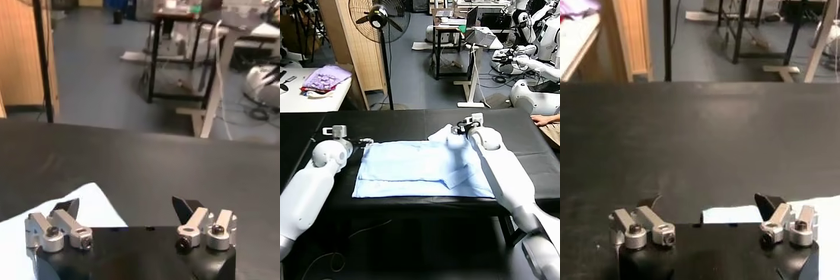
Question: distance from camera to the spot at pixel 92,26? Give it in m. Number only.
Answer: 4.87

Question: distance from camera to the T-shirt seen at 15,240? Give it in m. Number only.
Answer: 0.25

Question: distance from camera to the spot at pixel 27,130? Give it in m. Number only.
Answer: 0.41

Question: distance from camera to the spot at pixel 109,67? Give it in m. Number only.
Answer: 3.07

